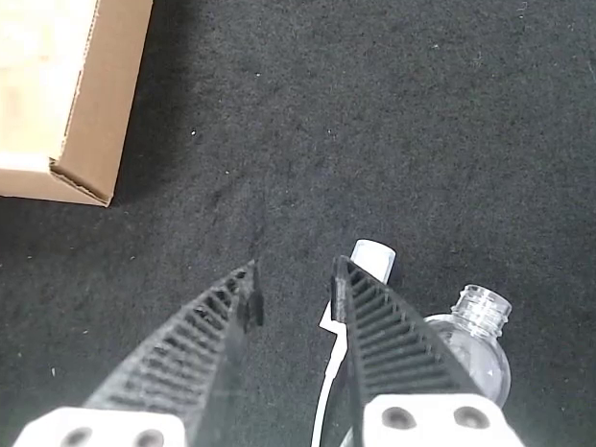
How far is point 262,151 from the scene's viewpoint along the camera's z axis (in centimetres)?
21.9

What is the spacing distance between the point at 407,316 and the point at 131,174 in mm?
166

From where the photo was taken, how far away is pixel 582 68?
0.220 m

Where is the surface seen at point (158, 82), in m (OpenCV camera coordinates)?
(-0.074, -0.075, 0.231)

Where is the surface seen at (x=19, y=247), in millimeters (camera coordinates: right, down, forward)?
(-136, 11, 213)

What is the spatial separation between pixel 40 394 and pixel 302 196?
5.90 inches

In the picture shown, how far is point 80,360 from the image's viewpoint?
19.9 centimetres

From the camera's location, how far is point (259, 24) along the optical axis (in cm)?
23.6

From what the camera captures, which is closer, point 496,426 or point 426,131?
point 496,426

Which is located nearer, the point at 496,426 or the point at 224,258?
the point at 496,426

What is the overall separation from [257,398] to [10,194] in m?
0.156

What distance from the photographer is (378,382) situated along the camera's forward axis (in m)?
0.088

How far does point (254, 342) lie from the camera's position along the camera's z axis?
197 mm

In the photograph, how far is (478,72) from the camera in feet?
0.732

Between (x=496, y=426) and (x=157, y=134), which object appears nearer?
(x=496, y=426)

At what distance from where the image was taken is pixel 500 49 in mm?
225

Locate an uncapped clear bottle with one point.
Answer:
(473,348)

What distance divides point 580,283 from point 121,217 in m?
0.216
